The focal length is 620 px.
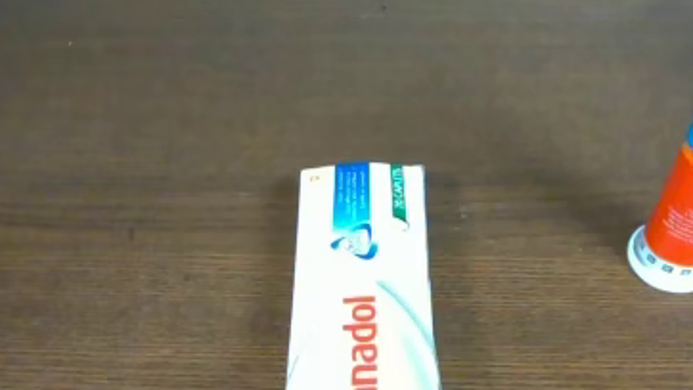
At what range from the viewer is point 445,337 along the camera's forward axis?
23.4 centimetres

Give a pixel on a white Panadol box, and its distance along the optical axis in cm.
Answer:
(362, 324), 21.0 cm

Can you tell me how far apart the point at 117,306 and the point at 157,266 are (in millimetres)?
23

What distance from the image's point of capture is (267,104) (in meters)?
0.34

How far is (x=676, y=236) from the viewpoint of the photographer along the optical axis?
0.725ft

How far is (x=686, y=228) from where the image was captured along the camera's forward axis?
8.46 inches

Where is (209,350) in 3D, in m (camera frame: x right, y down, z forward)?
(-0.052, 0.060, 0.242)

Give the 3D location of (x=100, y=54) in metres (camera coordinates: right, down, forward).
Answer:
(-0.141, -0.081, 0.386)

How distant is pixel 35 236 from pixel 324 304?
0.15 m

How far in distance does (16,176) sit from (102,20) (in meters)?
0.14

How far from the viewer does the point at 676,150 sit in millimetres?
288

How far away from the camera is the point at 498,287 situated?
247 millimetres

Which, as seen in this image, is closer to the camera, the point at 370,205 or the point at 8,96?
the point at 370,205

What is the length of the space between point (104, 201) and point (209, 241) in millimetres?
60

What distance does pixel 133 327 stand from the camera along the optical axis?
25.3 centimetres

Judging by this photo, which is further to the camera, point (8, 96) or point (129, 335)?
point (8, 96)

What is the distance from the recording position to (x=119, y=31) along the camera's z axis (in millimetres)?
400

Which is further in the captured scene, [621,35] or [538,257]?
[621,35]
